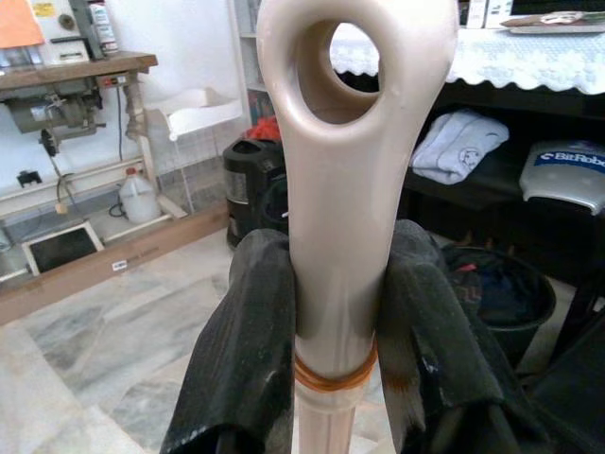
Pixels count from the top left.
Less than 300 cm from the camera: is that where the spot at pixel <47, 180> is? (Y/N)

Y

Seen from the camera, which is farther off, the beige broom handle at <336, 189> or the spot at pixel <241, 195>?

The spot at pixel <241, 195>

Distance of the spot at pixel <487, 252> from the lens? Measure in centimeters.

91 cm

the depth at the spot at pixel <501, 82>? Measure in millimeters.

820 mm

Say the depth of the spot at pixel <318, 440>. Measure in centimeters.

12 cm

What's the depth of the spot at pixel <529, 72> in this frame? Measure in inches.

31 in

